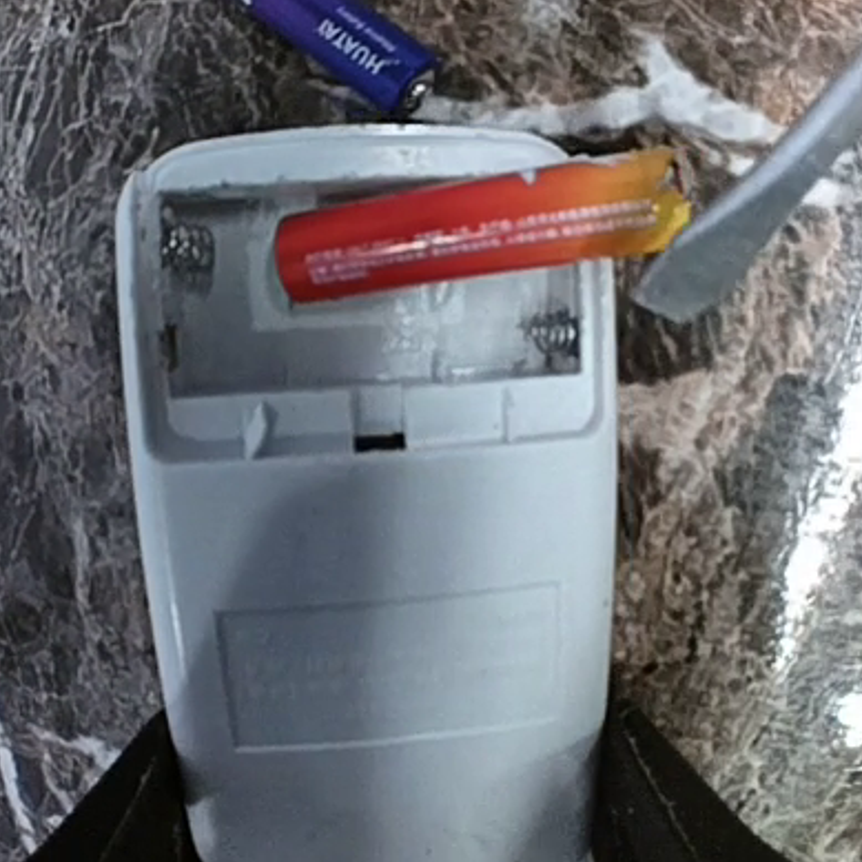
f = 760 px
When handing tools across in bottom-to-top image order, which of the red battery at (466, 233) or the purple battery at (313, 14) passes over first?
=> the red battery
When swapping the purple battery at (313, 14) and the red battery at (466, 233), which object travels toward the right of the frame: the purple battery at (313, 14) or the red battery at (466, 233)?
=> the purple battery
For someone opposite the camera, to bring the purple battery at (313, 14) closer to the red battery at (466, 233), should I say move it to your left or right?
=> left
